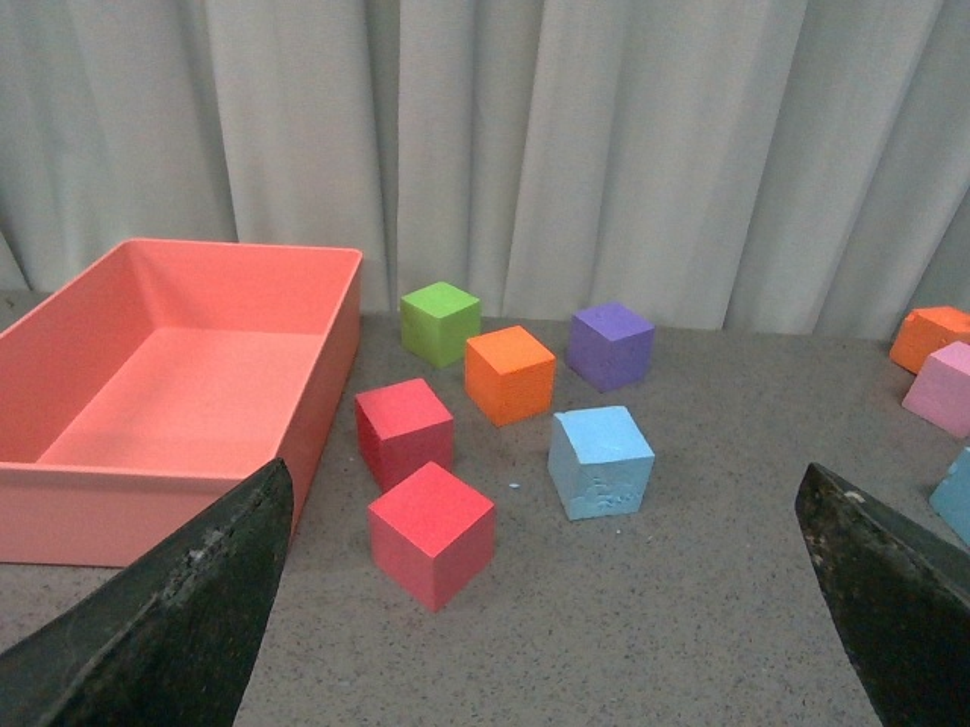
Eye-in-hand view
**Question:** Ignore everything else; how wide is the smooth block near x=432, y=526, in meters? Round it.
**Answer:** 0.08 m

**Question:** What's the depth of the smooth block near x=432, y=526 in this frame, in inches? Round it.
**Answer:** 15 in

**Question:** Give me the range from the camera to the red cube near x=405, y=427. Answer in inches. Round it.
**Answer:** 18 in

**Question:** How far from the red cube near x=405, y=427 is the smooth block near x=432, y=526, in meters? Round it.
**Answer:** 0.10 m

